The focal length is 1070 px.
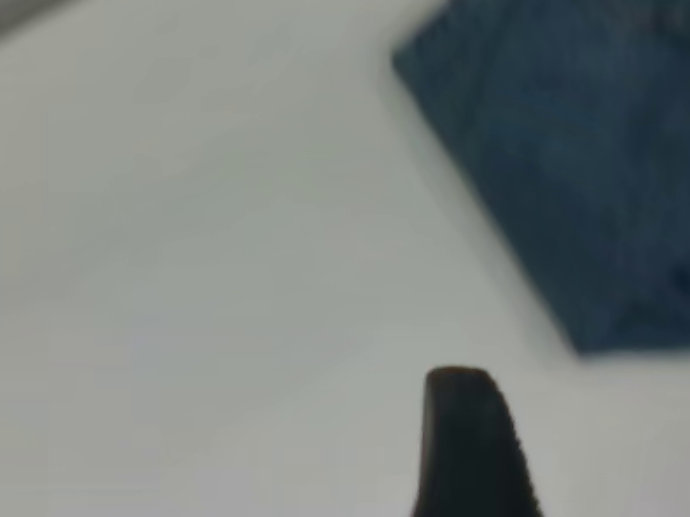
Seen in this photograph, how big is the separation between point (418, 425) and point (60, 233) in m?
0.24

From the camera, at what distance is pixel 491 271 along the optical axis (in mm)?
597

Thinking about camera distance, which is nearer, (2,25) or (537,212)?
(537,212)

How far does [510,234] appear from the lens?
1.949 feet

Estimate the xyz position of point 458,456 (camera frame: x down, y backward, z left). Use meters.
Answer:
(0.019, -0.105, -0.011)

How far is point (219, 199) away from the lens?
628 millimetres

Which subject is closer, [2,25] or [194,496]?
[194,496]

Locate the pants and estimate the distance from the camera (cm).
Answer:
(640, 180), 57.5 cm

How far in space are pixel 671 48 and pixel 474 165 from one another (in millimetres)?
125

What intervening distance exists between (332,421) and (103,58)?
275 millimetres

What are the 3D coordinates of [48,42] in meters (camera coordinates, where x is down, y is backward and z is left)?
(-0.139, -0.678, 0.192)

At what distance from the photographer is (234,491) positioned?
1.884ft

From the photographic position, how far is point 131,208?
632mm

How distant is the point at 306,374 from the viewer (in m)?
0.59

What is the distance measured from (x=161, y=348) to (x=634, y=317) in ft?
0.84

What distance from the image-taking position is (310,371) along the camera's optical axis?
59.0 cm

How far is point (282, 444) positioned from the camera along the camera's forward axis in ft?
1.90
